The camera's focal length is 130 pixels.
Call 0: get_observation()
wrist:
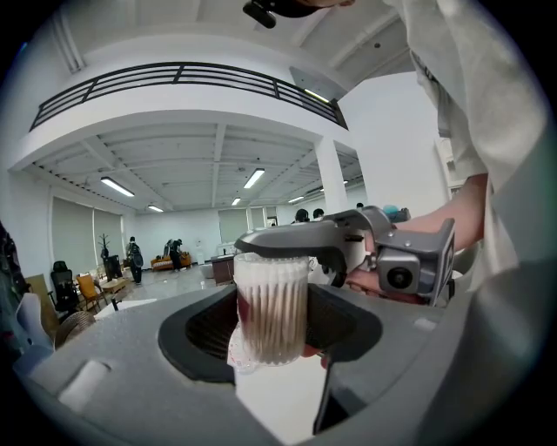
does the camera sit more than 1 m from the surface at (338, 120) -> Yes.
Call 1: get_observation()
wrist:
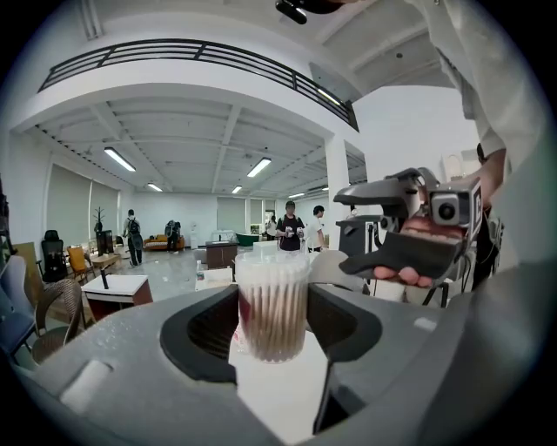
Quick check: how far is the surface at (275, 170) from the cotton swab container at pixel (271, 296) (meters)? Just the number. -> 4.31
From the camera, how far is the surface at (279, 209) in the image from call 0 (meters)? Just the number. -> 5.37
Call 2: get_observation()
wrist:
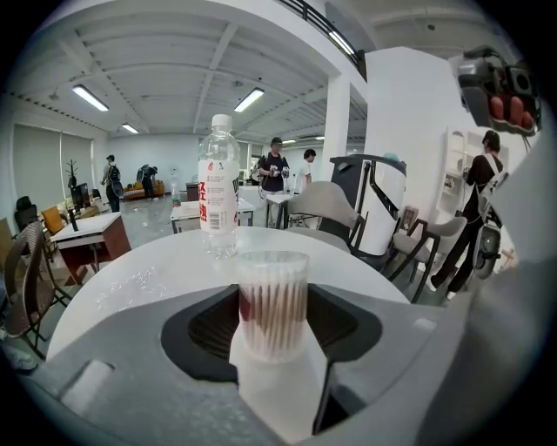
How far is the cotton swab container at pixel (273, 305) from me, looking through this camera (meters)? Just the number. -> 0.08
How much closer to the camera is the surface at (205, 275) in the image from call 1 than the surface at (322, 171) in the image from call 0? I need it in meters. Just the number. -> 0.73
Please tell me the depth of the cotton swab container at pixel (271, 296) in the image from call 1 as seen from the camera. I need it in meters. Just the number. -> 0.07
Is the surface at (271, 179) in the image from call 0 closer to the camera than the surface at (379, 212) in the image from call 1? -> No.
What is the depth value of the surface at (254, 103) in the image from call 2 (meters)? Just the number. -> 2.76
